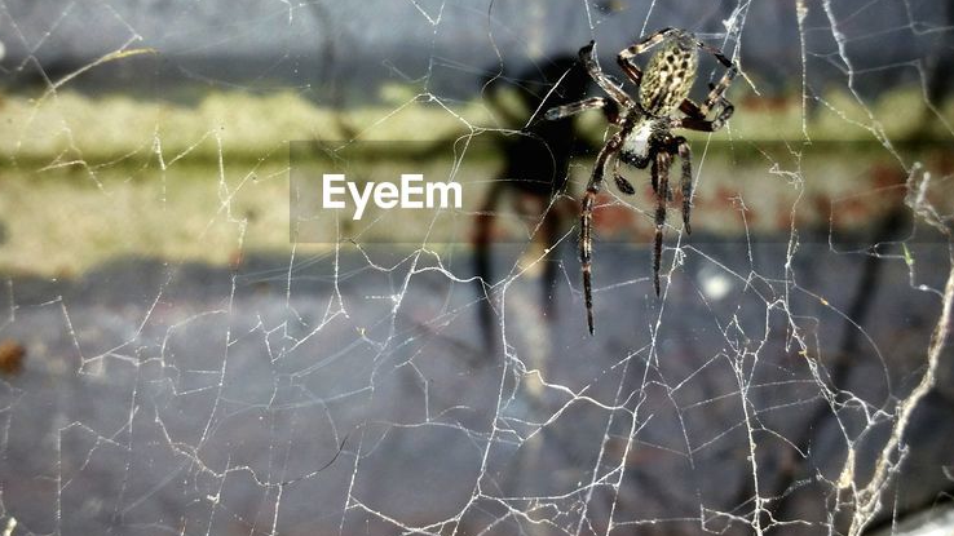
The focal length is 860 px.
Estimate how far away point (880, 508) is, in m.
0.073
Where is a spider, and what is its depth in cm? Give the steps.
Position in the image: (648, 131)
Edges: (591, 332), (678, 31)
Span in pixels = √((678 - 591)² + (332 - 31)²) = 313 px
True span ≈ 2.3 cm
Distance = focal length × true span / span in pixels = 860 × 2.3 / 313 = 6.3 cm
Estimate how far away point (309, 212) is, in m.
0.062
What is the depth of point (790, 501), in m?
0.071
